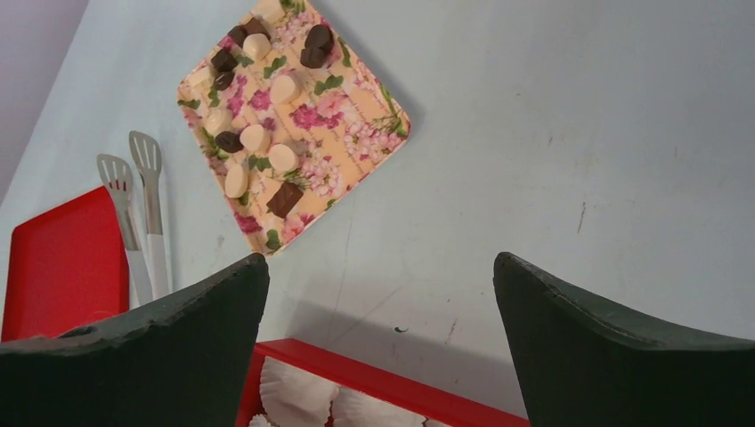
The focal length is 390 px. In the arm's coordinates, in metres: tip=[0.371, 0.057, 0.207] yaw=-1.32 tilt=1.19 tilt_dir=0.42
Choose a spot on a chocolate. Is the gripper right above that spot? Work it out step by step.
Chocolate: pixel (284, 200)
Where the gripper would land: (470, 291)
Offset right in the picture ≈ -0.183 m
Offset up in the picture ≈ 0.100 m
Picture right, in the arm's axes = (cos(yaw), sin(yaw)) = (cos(-1.32), sin(-1.32)) = (0.248, -0.969)
Picture up, in the arm's axes = (-sin(yaw), cos(yaw)) = (0.969, 0.248)
Move = offset right × picture right + offset up × picture up = -0.183 × (0.248, -0.969) + 0.100 × (0.969, 0.248) = (0.052, 0.202) m
New position = tip + move = (0.371, 0.057) + (0.052, 0.202) = (0.423, 0.259) m
Distance to move = √(0.052² + 0.202²) = 0.209 m
Lined up (within 0.02 m)? 0.209 ≥ 0.02, so no
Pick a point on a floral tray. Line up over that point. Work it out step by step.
Floral tray: pixel (345, 122)
Where the gripper would land: (470, 291)
Offset right in the picture ≈ -0.118 m
Offset up in the picture ≈ 0.181 m
Picture right, in the arm's axes = (cos(yaw), sin(yaw)) = (cos(-1.32), sin(-1.32)) = (0.248, -0.969)
Picture up, in the arm's axes = (-sin(yaw), cos(yaw)) = (0.969, 0.248)
Move = offset right × picture right + offset up × picture up = -0.118 × (0.248, -0.969) + 0.181 × (0.969, 0.248) = (0.146, 0.159) m
New position = tip + move = (0.371, 0.057) + (0.146, 0.159) = (0.517, 0.216) m
Distance to move = √(0.146² + 0.159²) = 0.216 m
Lined up to begin with (within 0.02 m)? 0.216 ≥ 0.02, so no
